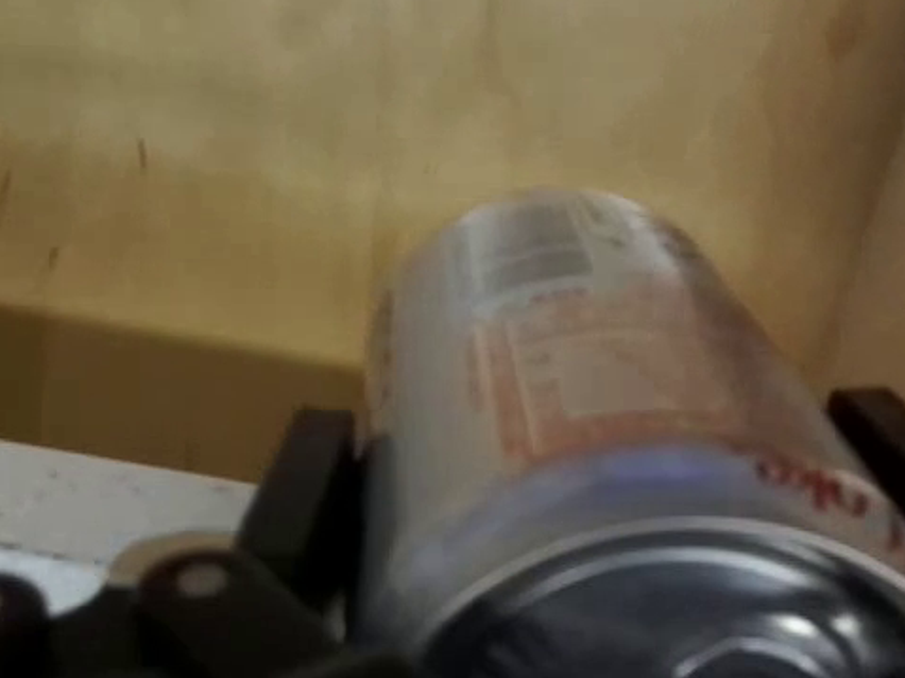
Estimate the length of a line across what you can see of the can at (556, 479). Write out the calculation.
Actual size: about 5.4 cm
Endpoints: (366, 468), (889, 499)
Size in the image = sqrt((889 - 366)^2 + (499 - 468)^2) = 524 px
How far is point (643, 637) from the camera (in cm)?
12.4
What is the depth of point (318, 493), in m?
0.144
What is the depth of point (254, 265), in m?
0.362
